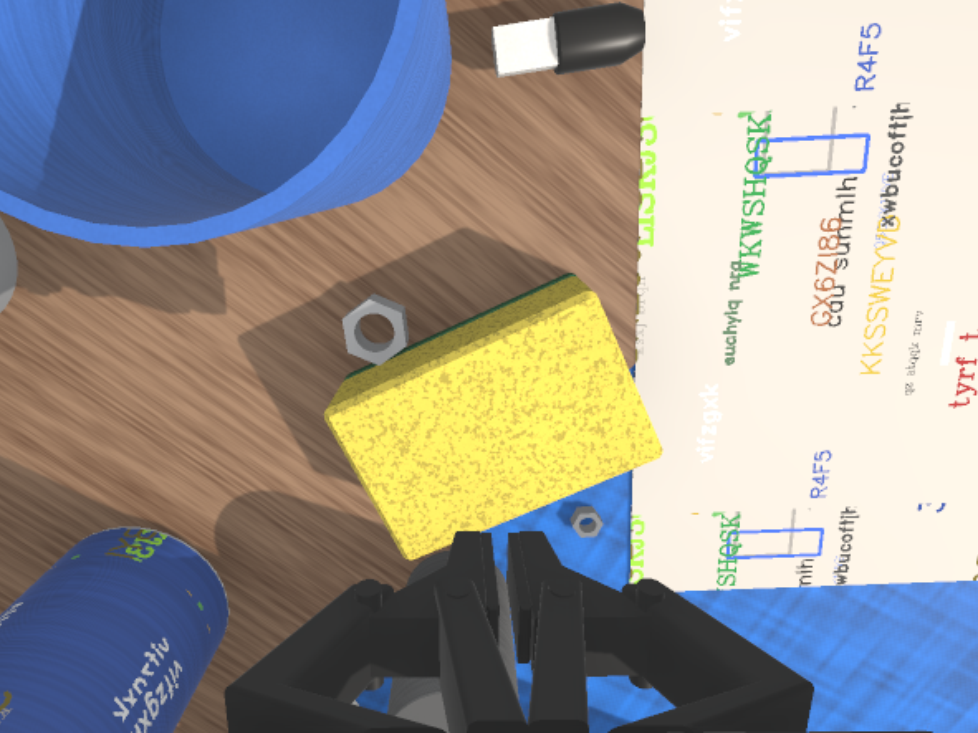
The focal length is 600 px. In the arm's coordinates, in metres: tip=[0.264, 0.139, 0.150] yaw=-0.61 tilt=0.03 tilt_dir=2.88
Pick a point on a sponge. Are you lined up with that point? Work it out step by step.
Sponge: at (493, 417)
Spot straight below the gripper: (489, 445)
Error right in the image ≈ 0.001 m
Error up in the image ≈ 0.008 m
Image right, in the arm's axes = (cos(yaw), sin(yaw)) = (cos(-0.61), sin(-0.61)) = (0.820, -0.573)
Image up, in the arm's axes = (-sin(yaw), cos(yaw)) = (0.573, 0.820)
Move = error right · image right + error up · image up = 0.001 · (0.820, -0.573) + 0.008 · (0.573, 0.820) = (0.005, 0.006) m
New position = tip + move = (0.264, 0.139) + (0.005, 0.006) = (0.269, 0.145) m
Distance to move = √(0.005² + 0.006²) = 0.008 m
Lined up (within 0.02 m)? 0.008 < 0.02, so yes
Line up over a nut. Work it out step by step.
Nut: at (368, 346)
Spot straight below the gripper: (489, 445)
Error right in the image ≈ -0.039 m
Error up in the image ≈ 0.021 m
Image right, in the arm's axes = (cos(yaw), sin(yaw)) = (cos(-0.61), sin(-0.61)) = (0.820, -0.573)
Image up, in the arm's axes = (-sin(yaw), cos(yaw)) = (0.573, 0.820)
Move = error right · image right + error up · image up = -0.039 · (0.820, -0.573) + 0.021 · (0.573, 0.820) = (-0.020, 0.040) m
New position = tip + move = (0.264, 0.139) + (-0.020, 0.040) = (0.244, 0.179) m
Distance to move = √((-0.020)² + 0.040²) = 0.045 m
Lined up before moving (within 0.02 m)? 0.045 ≥ 0.02, so no
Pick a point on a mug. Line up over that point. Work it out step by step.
Mug: at (182, 78)
Spot straight below the gripper: (489, 445)
Error right in the image ≈ -0.093 m
Error up in the image ≈ 0.103 m
Image right, in the arm's axes = (cos(yaw), sin(yaw)) = (cos(-0.61), sin(-0.61)) = (0.820, -0.573)
Image up, in the arm's axes = (-sin(yaw), cos(yaw)) = (0.573, 0.820)
Move = error right · image right + error up · image up = -0.093 · (0.820, -0.573) + 0.103 · (0.573, 0.820) = (-0.017, 0.138) m
New position = tip + move = (0.264, 0.139) + (-0.017, 0.138) = (0.247, 0.277) m
Distance to move = √((-0.017)² + 0.138²) = 0.139 m
Lined up before moving (within 0.02 m)? 0.139 ≥ 0.02, so no
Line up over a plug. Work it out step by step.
Plug: at (570, 40)
Spot straight below the gripper: (489, 445)
Error right in the image ≈ 0.021 m
Error up in the image ≈ 0.112 m
Image right, in the arm's axes = (cos(yaw), sin(yaw)) = (cos(-0.61), sin(-0.61)) = (0.820, -0.573)
Image up, in the arm's axes = (-sin(yaw), cos(yaw)) = (0.573, 0.820)
Move = error right · image right + error up · image up = 0.021 · (0.820, -0.573) + 0.112 · (0.573, 0.820) = (0.081, 0.080) m
New position = tip + move = (0.264, 0.139) + (0.081, 0.080) = (0.345, 0.219) m
Distance to move = √(0.081² + 0.080²) = 0.114 m
Lined up before moving (within 0.02 m)? 0.114 ≥ 0.02, so no
